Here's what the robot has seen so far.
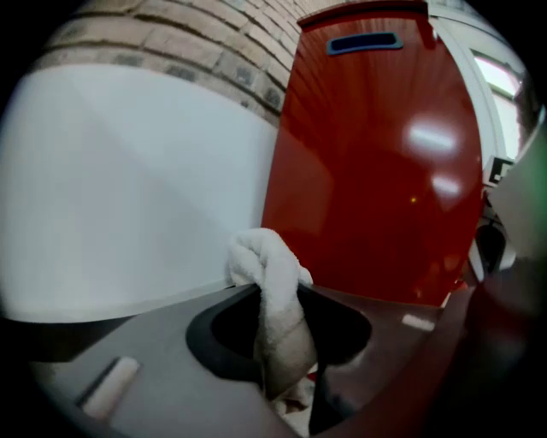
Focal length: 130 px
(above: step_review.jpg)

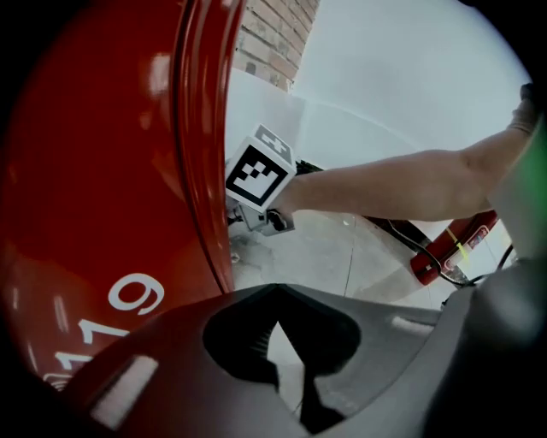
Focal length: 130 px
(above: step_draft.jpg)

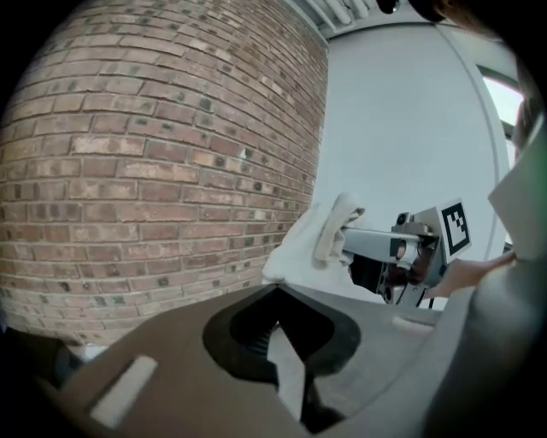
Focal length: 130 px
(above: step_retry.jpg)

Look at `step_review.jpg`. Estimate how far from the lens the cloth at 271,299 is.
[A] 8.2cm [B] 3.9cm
A
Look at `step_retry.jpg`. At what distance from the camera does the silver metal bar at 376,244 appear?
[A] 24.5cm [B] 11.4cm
B
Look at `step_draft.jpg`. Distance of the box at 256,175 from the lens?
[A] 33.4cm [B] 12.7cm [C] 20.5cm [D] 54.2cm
B
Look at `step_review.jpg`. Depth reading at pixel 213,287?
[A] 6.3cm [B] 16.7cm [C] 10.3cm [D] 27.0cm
B
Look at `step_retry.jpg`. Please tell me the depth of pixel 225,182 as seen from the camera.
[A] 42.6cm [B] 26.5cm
A
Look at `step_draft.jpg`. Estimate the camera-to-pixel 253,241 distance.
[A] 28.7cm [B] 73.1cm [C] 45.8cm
A
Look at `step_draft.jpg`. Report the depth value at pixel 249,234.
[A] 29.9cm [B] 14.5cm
A
